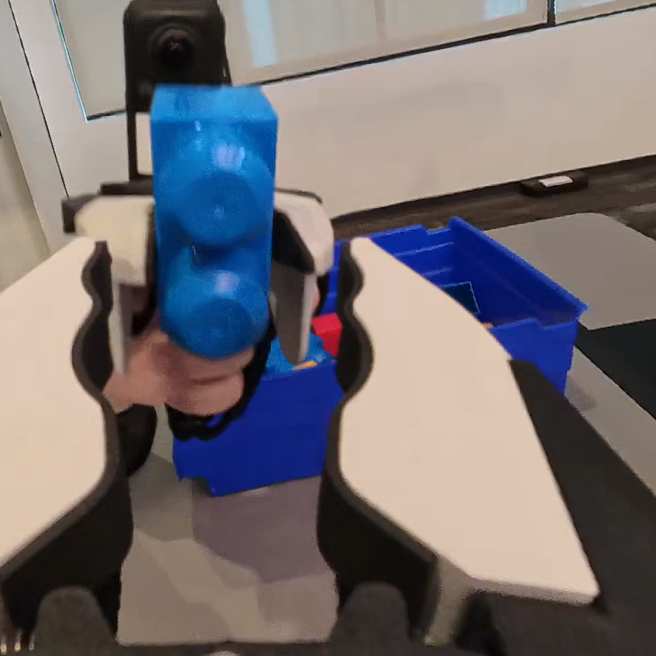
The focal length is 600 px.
I'm trying to figure out if the spot at (x=27, y=478) or the spot at (x=547, y=143) is closer to the camera. Which?
Answer:
the spot at (x=27, y=478)
distance from camera to the spot at (x=95, y=152) in centimetres?
Answer:
272.4 cm
How far is the spot at (x=271, y=501) from where the picture was taken in centimetres?
Answer:
44.4 cm
How far is the spot at (x=322, y=389) from where the picture was taken in centimetres?
Answer:
41.5 cm
